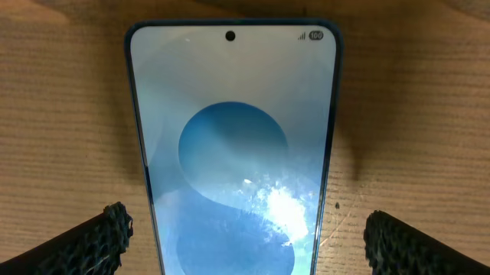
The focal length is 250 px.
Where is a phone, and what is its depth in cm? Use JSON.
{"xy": [233, 79], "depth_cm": 8.9}
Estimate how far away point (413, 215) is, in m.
0.115
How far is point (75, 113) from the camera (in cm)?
10.4
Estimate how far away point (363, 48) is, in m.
0.092
